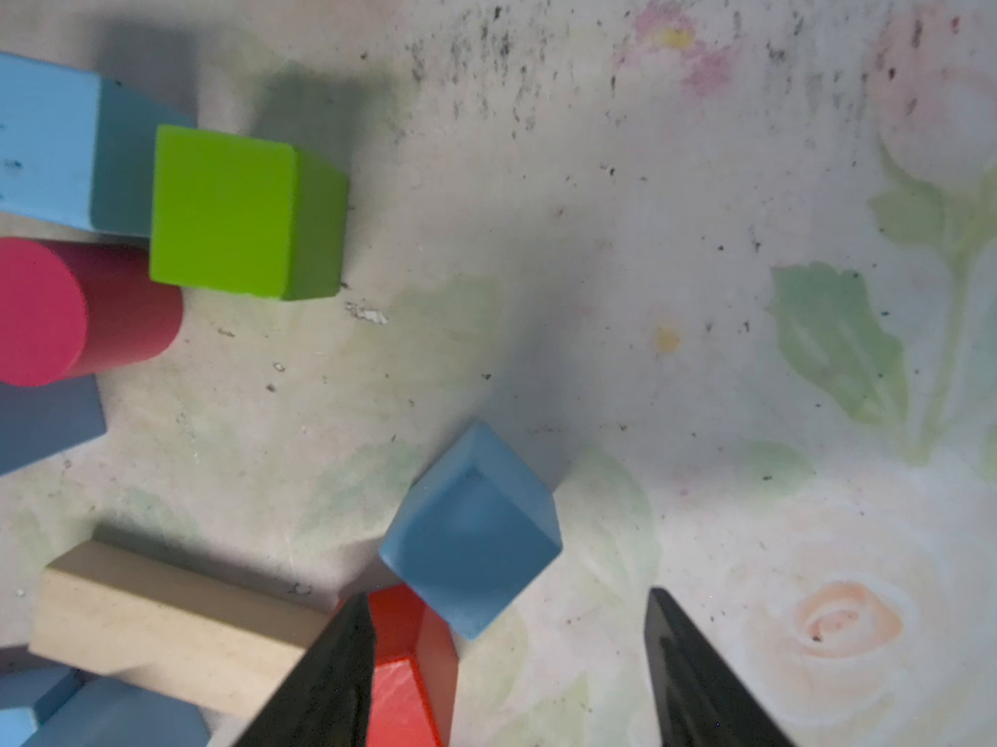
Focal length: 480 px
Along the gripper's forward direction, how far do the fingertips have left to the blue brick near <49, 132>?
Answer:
0.042m
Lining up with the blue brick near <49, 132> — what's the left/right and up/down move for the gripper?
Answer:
Left by 0.093m / up by 0.079m
